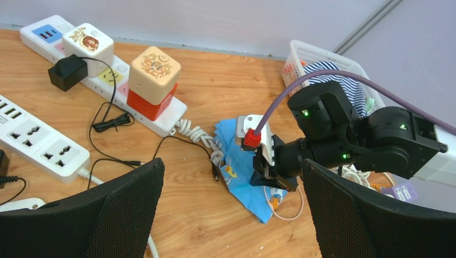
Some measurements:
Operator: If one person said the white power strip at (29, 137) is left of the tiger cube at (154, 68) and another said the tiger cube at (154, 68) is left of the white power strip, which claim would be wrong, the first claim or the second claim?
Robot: the second claim
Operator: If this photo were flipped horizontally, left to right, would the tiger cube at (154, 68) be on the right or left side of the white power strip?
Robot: left
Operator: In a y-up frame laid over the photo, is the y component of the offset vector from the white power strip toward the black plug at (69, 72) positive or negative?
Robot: positive
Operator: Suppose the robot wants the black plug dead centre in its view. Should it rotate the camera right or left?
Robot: left
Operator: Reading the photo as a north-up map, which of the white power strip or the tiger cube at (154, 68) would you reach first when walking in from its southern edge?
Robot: the white power strip
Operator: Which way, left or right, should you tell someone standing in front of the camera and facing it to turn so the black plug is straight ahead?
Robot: right
